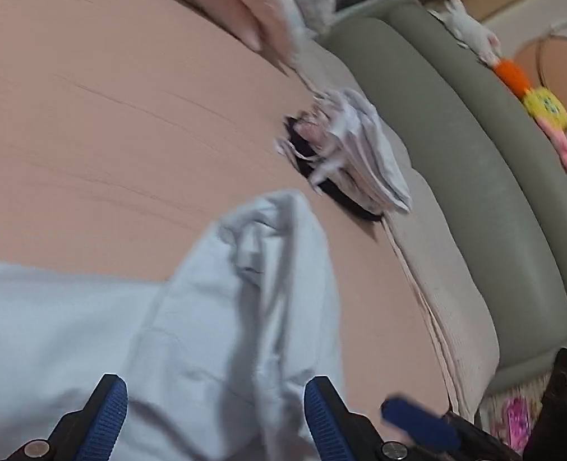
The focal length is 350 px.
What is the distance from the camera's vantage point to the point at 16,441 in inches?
3.15

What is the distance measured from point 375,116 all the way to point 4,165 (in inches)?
17.27

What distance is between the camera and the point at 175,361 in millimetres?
140

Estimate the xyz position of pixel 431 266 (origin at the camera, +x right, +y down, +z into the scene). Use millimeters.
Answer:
(312, 62, 675)

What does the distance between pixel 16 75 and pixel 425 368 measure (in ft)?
2.049

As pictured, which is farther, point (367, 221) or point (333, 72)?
point (333, 72)

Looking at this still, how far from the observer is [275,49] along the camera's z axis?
735 mm

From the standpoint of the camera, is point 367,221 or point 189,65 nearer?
point 189,65

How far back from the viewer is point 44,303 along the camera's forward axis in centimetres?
12.0

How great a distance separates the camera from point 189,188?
0.862 ft

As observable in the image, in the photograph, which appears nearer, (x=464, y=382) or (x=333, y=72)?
(x=464, y=382)

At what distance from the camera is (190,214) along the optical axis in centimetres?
24.7

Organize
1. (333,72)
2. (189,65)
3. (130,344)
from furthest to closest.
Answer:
(333,72) → (189,65) → (130,344)

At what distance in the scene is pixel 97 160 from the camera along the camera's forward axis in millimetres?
204

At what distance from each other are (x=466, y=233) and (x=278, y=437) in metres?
0.996

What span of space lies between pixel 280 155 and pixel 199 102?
130 millimetres

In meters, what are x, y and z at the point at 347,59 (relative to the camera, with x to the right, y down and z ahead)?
(0.302, -0.738, 1.350)

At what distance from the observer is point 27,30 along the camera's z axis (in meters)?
0.214

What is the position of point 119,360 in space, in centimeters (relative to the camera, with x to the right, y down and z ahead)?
(-7.0, 5.6, 12.9)

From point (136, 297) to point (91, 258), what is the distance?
0.039m

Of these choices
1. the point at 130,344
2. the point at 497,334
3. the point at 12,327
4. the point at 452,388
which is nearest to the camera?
the point at 12,327

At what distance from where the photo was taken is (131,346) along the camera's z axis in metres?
0.136

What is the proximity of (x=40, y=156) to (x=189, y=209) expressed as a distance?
11.5cm
